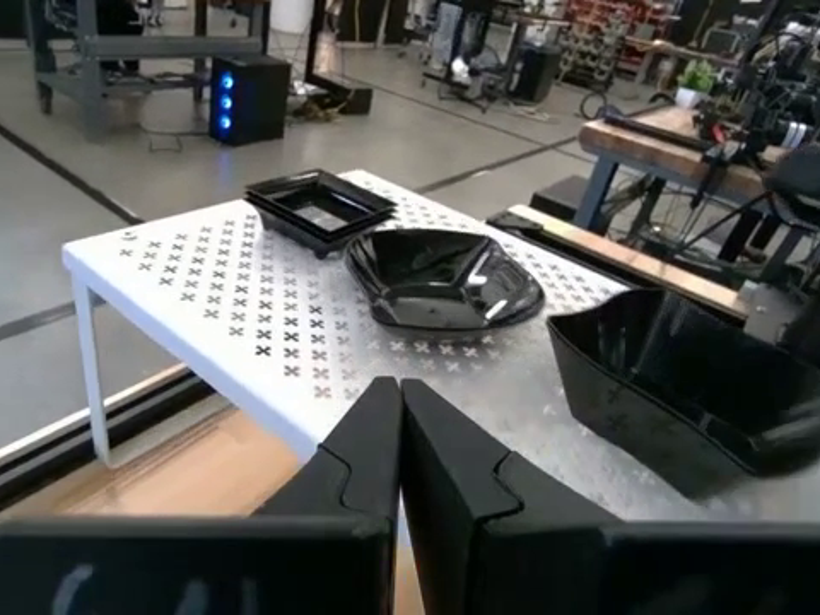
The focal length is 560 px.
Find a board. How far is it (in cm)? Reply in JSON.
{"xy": [643, 265], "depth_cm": 73.9}
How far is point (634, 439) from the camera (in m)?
0.202
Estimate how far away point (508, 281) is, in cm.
26.1
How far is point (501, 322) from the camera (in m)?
0.237
